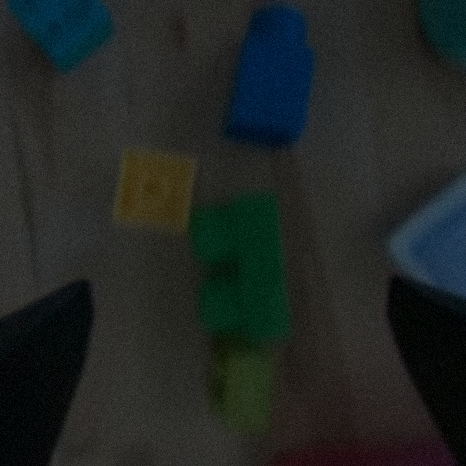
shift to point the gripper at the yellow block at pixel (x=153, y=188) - 3.5 centimetres to the left; 0.8 centimetres up
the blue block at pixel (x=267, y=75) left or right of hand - right
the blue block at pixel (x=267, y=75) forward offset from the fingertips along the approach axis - 9.4 centimetres
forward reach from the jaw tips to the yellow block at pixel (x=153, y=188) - 8.2 centimetres
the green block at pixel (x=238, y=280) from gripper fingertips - 7.4 centimetres
